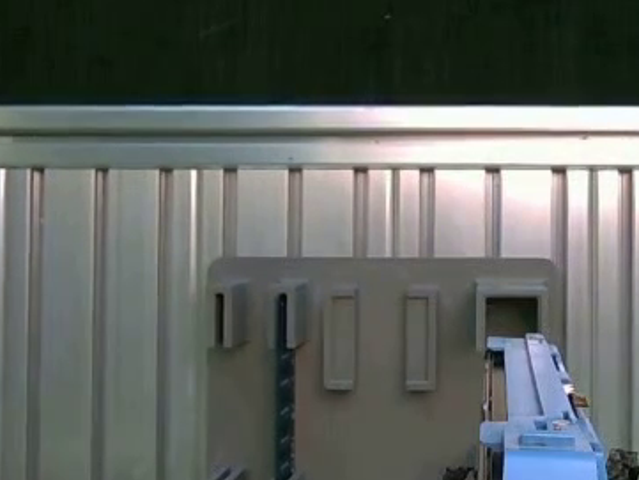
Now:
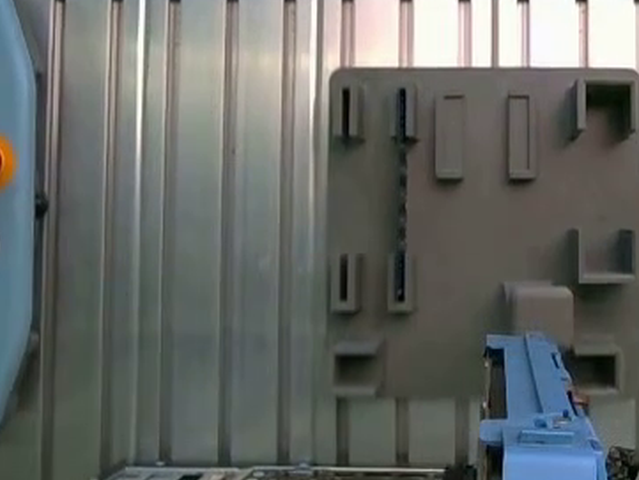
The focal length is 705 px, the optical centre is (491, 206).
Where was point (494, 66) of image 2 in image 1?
[393, 256]
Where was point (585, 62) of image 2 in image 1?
[495, 251]
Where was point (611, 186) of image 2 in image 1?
hidden
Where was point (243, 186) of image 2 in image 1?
[115, 387]
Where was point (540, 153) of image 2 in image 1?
[440, 361]
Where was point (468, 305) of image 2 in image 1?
out of view
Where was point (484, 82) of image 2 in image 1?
[380, 275]
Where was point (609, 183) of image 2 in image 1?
hidden
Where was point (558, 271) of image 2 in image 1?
out of view
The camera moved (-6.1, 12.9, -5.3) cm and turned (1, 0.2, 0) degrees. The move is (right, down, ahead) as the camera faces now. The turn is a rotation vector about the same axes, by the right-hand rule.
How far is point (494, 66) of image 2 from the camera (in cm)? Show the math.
Match in image 1: (393, 256)
Lens distortion: small
With the camera's turn undone = (393, 256) rotated by (-1, -0.2, 0) degrees = (390, 268)
Parallax in y = 268 − 66 = 202 px
Pixels from centre = 268 − 206 = 62 px
Depth = (focal length × move down − pixels from centre × move ahead) / parallax = (705 × 12.9 − 62 × (-5.3)) / 202 = (9094.5 − (-328.6)) / 202 = 9423.1 / 202 = 46.6 cm
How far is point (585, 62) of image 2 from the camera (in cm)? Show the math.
Match in image 1: (495, 251)
Lens distortion: small
With the camera's turn undone = (495, 251) rotated by (-1, -0.2, 0) degrees = (493, 263)
Parallax in y = 263 − 62 = 201 px
Pixels from centre = 263 − 206 = 57 px
Depth = (focal length × move down − pixels from centre × move ahead) / parallax = (705 × 12.9 − 57 × (-5.3)) / 201 = (9094.5 − (-302.1)) / 201 = 9396.6 / 201 = 46.7 cm
